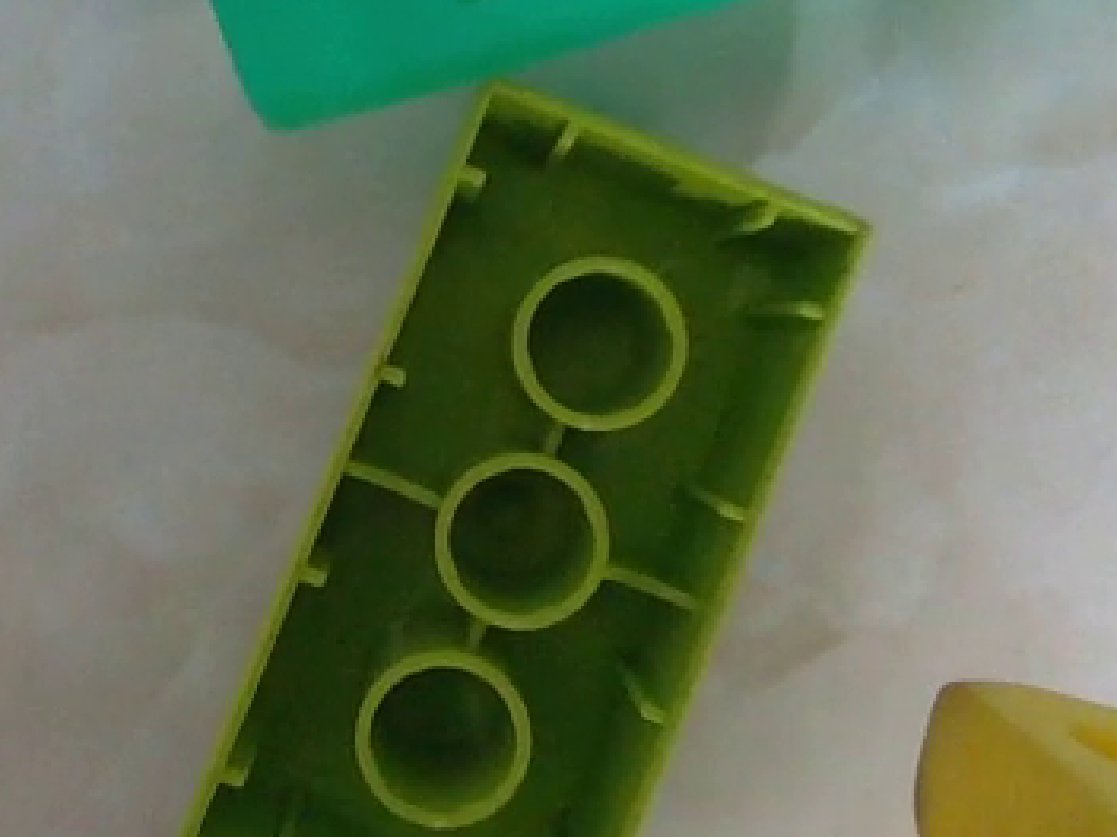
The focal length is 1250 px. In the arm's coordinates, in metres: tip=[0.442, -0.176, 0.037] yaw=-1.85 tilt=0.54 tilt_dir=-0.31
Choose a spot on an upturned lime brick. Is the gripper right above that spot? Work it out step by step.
Upturned lime brick: at (525, 543)
Going straight down, the gripper lands at: (410, 725)
Error right in the picture ≈ 0.009 m
Error up in the picture ≈ 0.014 m
Picture right, in the arm's axes = (cos(yaw), sin(yaw)) = (cos(-1.85), sin(-1.85)) = (-0.276, -0.961)
Picture up, in the arm's axes = (-sin(yaw), cos(yaw)) = (0.961, -0.276)
Move = error right × picture right + error up × picture up = 0.009 × (-0.276, -0.961) + 0.014 × (0.961, -0.276) = (0.011, -0.013) m
New position = tip + move = (0.442, -0.176) + (0.011, -0.013) = (0.453, -0.189) m
Distance to move = √(0.011² + (-0.013)²) = 0.017 m
Lined up (within 0.02 m)? 0.017 < 0.02, so yes
